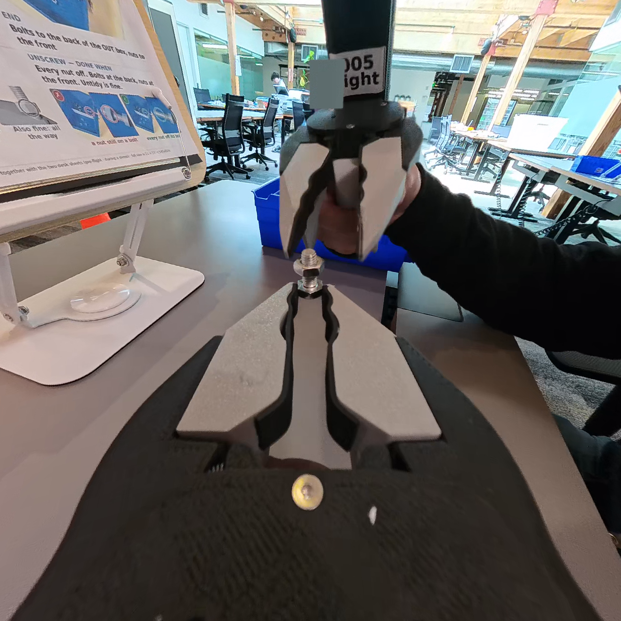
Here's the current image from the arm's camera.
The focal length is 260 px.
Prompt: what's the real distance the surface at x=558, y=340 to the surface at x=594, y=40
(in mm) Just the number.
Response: 7444

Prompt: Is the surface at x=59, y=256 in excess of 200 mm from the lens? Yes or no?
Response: Yes.

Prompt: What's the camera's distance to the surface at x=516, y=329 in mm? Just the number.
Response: 330

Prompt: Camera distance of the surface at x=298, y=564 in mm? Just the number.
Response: 41

